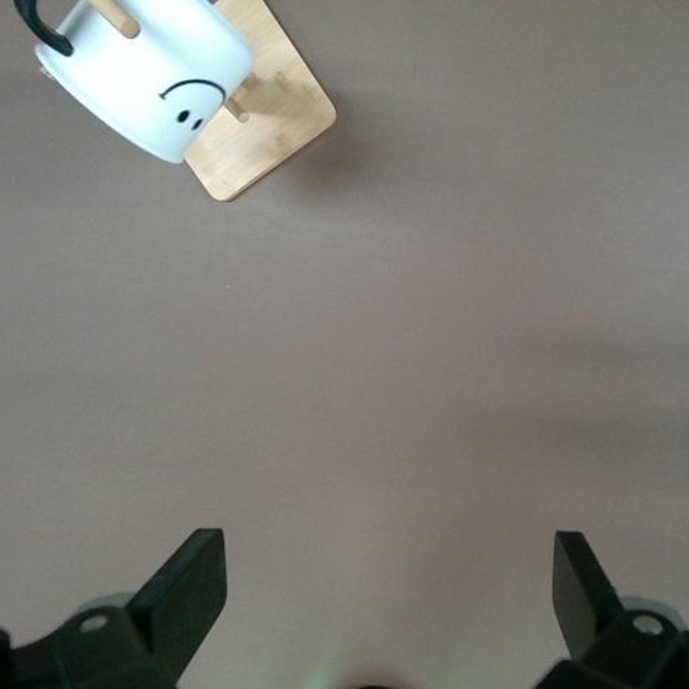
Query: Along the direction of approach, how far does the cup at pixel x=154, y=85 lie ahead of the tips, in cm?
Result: roughly 15.7 centimetres
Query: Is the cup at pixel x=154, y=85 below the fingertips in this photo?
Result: no
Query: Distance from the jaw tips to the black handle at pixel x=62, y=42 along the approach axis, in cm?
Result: roughly 13.7 centimetres
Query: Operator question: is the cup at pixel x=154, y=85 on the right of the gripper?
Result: no
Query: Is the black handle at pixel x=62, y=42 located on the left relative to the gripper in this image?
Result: yes
